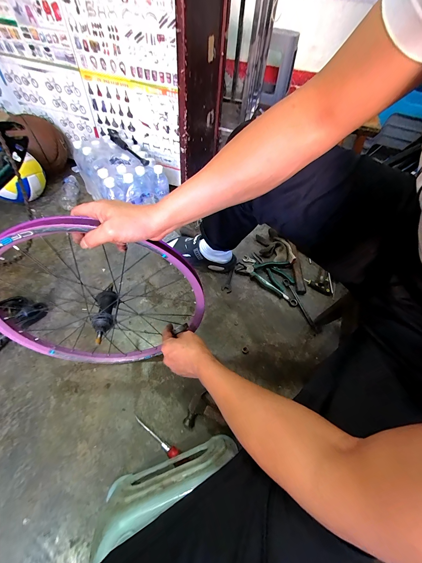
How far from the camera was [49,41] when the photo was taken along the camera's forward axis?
2.510 feet

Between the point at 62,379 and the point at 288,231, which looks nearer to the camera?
the point at 288,231

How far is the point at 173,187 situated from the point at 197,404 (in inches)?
36.26

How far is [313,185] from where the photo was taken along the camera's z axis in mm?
347

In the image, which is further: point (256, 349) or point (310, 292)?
point (310, 292)

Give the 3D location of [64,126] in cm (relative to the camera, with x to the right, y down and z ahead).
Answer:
(-67.0, -71.2, 103.0)

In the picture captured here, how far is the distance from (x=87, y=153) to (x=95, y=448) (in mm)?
929

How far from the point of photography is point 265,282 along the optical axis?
2.641 feet

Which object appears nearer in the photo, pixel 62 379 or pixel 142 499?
pixel 142 499

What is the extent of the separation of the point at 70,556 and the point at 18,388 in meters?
0.36

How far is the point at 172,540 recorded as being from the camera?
9.74 inches

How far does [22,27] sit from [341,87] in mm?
1152

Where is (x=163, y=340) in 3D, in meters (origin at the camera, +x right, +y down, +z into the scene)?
(-0.094, 0.118, 0.448)

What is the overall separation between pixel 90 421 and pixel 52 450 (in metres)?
0.09

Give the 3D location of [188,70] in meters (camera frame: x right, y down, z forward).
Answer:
(-0.071, -0.667, 0.711)

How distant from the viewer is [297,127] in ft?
0.89

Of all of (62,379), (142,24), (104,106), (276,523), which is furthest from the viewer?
(104,106)

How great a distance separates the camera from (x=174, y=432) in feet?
1.74

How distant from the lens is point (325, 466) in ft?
0.61

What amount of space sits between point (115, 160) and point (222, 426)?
36.92 inches

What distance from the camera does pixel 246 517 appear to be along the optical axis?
0.754 ft

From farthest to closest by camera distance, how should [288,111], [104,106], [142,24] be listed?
[104,106] → [142,24] → [288,111]

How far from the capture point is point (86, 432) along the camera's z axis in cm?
51.8
